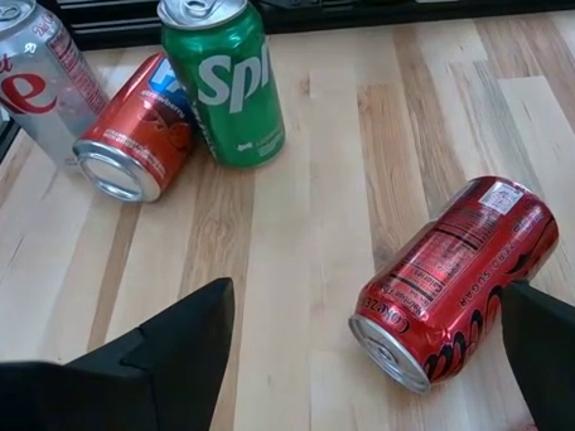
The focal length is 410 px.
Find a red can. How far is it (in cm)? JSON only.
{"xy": [457, 280], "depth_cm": 20.1}
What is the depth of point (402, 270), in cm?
21.1
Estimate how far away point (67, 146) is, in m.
0.312
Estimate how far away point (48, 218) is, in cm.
31.8
